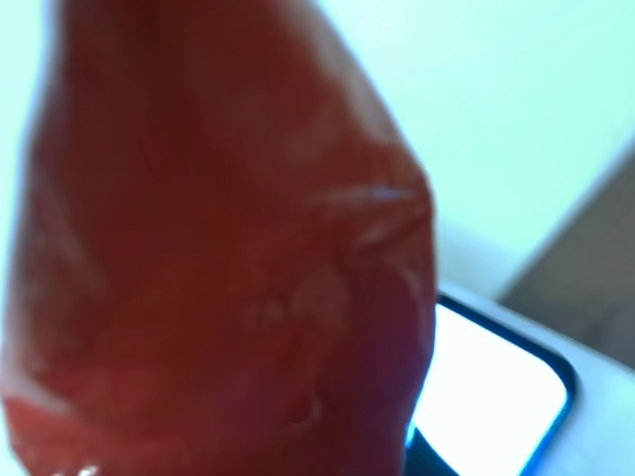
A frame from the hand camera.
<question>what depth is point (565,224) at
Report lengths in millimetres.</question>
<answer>295 mm.</answer>
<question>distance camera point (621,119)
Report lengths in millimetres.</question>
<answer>298 mm.</answer>
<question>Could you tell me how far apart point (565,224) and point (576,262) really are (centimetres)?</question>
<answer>3.5 cm.</answer>
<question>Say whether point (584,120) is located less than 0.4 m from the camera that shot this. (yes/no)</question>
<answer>Yes.</answer>
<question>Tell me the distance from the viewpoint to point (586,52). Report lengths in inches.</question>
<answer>11.3 in.</answer>
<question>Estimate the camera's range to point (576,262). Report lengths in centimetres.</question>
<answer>27.1 cm.</answer>
